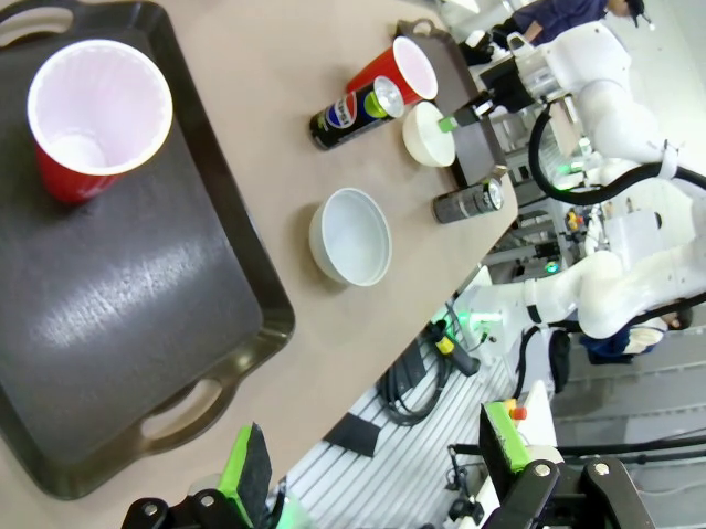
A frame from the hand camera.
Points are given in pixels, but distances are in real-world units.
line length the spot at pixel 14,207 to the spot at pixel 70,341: 4.5 in
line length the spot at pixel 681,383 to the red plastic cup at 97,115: 143.6 in
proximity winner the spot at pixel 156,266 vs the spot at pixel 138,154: the spot at pixel 138,154
